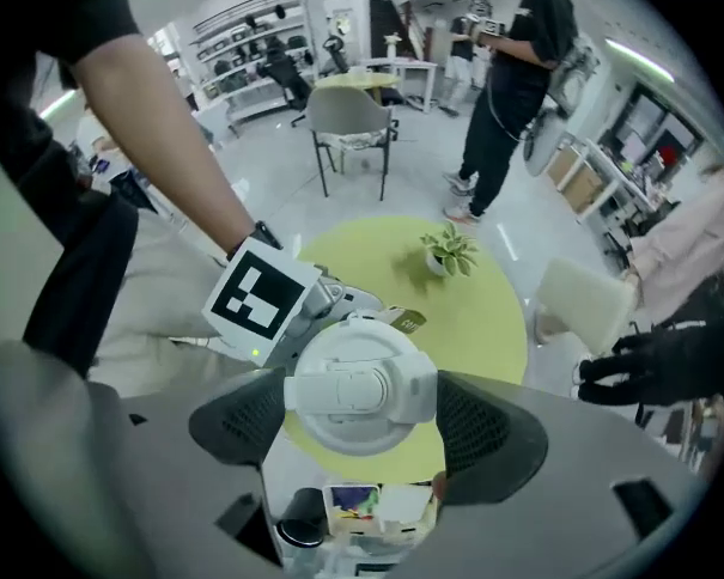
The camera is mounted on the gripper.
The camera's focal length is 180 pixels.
1. Camera-to-point column 318, row 144 range (centimeters)?
98.5 cm
2. What's the distance from my viewpoint to point column 393, row 366 (centimeters)?
8.9 cm
3. Pick the nearer of point column 326, row 383 and point column 399, row 268.
point column 326, row 383
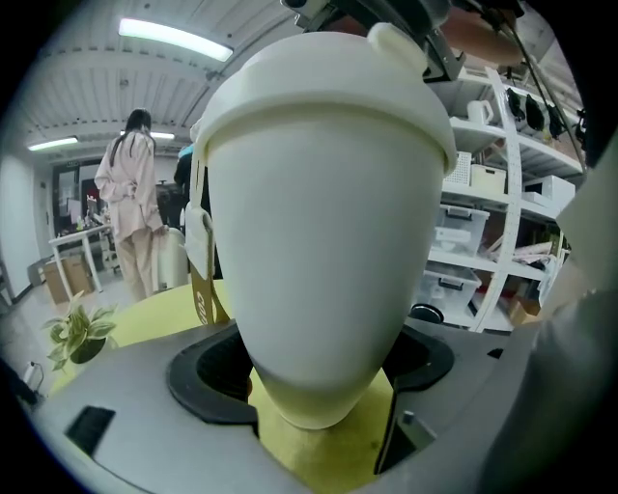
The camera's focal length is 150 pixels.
4. Camera-to-point column 435, row 319 range (centimeters)?
99.9 cm
5. What's the distance from my viewpoint to point column 436, row 252 (centimeters)?
82.8 cm
